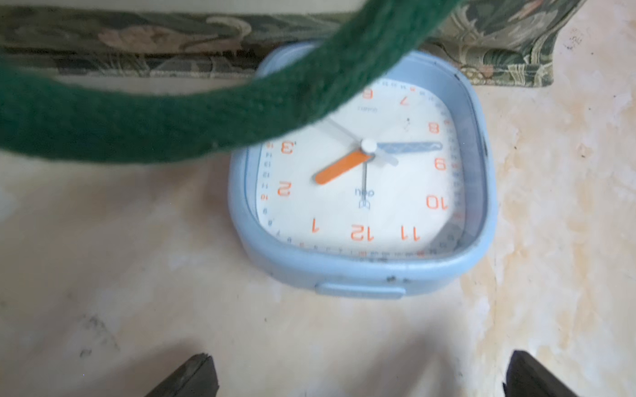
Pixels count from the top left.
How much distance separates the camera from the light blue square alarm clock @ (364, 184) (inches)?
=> It's 4.2in away.
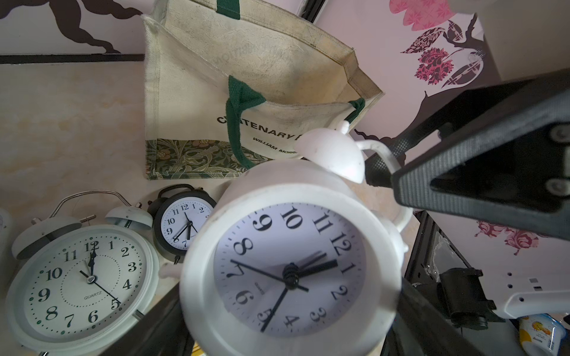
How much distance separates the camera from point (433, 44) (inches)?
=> It's 21.0in away.
